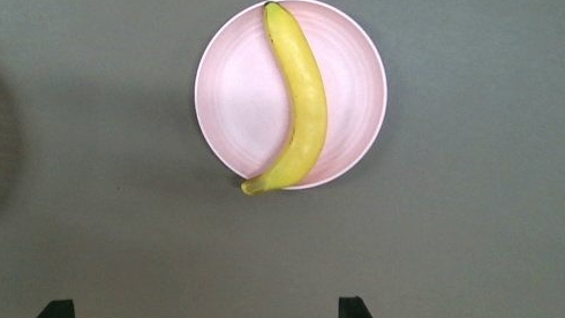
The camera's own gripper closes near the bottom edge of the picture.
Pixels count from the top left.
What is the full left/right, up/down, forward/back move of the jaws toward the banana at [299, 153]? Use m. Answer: right by 0.076; up by 0.017; forward by 0.286
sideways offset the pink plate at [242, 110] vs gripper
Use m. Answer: right by 0.020
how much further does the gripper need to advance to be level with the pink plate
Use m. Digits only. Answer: 0.329
